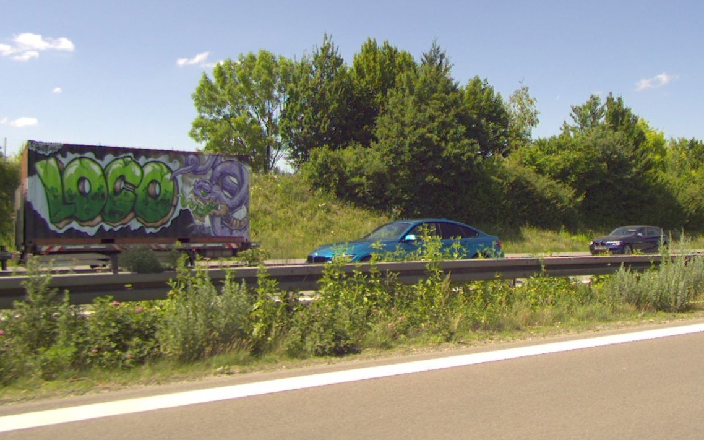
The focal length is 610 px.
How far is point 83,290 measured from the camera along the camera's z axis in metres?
6.15

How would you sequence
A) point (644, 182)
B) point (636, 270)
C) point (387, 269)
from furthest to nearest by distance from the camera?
point (644, 182), point (636, 270), point (387, 269)

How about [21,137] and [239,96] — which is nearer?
[21,137]

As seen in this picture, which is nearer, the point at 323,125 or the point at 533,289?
the point at 533,289

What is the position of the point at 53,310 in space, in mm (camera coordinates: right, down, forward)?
(-2930, 850, 5950)

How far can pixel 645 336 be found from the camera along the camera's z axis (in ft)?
24.1

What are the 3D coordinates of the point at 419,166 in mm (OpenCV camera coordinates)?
(4186, -3218, 37980)

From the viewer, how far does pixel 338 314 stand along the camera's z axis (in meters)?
6.91

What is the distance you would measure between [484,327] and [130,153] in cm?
1231

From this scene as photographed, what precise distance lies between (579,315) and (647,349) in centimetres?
193

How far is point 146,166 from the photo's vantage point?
16982mm

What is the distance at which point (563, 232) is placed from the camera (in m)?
40.2

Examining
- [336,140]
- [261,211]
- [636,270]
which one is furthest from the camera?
[336,140]

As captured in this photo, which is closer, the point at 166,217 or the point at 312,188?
the point at 166,217

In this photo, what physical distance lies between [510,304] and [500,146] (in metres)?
43.0

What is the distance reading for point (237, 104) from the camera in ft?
141

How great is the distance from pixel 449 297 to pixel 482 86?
4499 centimetres

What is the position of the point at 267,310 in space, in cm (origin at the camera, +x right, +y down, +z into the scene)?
(-95, 98, 687)

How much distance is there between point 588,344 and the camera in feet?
22.6

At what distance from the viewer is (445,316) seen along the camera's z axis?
7642 mm

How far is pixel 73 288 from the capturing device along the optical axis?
6.12m

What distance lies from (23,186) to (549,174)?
37076 mm

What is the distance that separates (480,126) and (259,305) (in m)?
44.3
